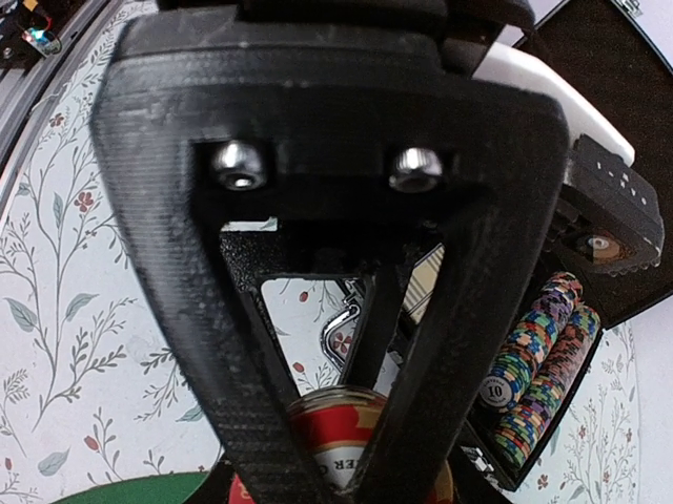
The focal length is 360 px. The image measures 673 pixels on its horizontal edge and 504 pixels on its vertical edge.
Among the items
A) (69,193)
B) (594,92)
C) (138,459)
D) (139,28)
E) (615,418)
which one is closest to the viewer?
(139,28)

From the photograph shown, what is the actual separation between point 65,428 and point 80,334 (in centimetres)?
6.3

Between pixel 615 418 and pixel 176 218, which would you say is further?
pixel 615 418

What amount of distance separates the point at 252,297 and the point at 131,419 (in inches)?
6.07

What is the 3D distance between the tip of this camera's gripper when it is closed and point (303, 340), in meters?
0.145

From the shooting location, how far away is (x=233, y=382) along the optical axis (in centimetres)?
4.0

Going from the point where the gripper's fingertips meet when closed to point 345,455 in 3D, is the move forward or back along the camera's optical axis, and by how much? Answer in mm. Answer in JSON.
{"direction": "back", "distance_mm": 40}

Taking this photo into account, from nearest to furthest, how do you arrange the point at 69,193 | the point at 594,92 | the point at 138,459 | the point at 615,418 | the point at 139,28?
the point at 139,28, the point at 138,459, the point at 69,193, the point at 594,92, the point at 615,418

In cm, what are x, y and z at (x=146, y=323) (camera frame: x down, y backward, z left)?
(4.7, -20.4, 12.3)

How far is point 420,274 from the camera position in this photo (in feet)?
0.839

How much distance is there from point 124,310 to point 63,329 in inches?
1.83

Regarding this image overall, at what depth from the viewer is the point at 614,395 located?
32.5cm

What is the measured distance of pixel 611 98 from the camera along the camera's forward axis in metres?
0.242

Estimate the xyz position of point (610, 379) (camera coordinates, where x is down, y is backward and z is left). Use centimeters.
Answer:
(15.9, -33.1, -33.3)

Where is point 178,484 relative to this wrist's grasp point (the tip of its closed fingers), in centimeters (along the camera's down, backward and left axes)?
(9.1, -7.9, 9.9)

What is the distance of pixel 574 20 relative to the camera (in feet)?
0.761

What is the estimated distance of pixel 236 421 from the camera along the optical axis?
0.041 metres

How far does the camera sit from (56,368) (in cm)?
17.1

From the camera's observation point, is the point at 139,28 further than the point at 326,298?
No

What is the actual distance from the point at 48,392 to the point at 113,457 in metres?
0.059

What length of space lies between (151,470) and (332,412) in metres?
0.193

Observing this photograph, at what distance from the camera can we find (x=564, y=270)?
0.304 m

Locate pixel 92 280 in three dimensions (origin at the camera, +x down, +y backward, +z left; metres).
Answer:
(0.021, -0.200, 0.164)

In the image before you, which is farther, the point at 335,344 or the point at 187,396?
the point at 335,344

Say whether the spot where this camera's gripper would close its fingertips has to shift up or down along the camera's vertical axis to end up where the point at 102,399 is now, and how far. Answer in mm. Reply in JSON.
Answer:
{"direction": "down", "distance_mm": 41}

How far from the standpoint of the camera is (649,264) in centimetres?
8.2
